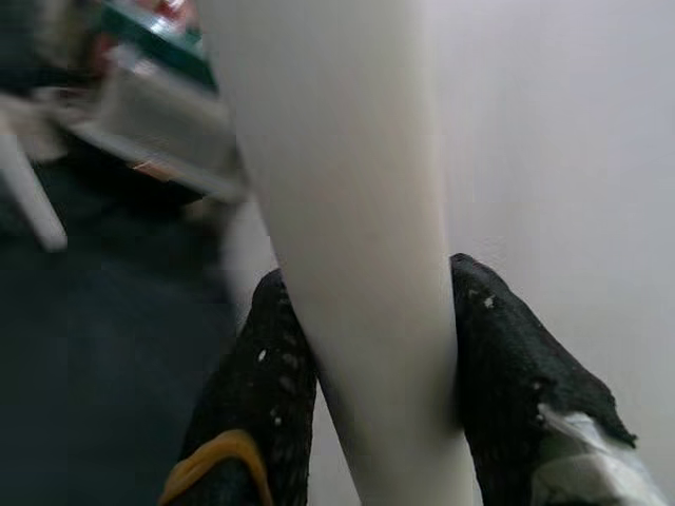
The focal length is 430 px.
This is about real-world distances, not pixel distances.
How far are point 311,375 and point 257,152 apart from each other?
3.5cm

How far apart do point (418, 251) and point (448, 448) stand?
0.126 feet

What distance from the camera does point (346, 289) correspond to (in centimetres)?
6.5

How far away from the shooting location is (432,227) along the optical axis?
6.4 cm

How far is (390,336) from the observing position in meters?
0.067

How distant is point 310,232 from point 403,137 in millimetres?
19

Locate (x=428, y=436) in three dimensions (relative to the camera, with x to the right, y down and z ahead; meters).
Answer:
(0.016, 0.033, 0.075)

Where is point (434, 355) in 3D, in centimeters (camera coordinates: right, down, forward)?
(1.6, 1.8, 7.0)

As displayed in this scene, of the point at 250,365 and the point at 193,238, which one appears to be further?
the point at 193,238

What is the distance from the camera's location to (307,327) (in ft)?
0.232

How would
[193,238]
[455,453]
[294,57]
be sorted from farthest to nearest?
[193,238] > [455,453] > [294,57]

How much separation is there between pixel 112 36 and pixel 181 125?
0.187 metres

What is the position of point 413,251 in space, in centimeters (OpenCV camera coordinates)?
(1.2, 0.1, 6.3)

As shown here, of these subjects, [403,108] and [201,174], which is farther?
[201,174]

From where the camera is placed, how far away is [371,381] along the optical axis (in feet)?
0.234

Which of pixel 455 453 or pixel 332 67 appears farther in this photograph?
pixel 455 453

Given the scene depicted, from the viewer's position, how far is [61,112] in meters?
0.759

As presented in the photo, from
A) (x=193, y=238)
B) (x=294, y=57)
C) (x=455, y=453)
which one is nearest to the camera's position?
(x=294, y=57)

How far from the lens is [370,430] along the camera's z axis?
0.076 meters

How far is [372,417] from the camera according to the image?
0.244ft

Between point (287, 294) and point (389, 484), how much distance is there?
4.2cm

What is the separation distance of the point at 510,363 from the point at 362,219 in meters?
0.029

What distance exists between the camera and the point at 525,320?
0.062m
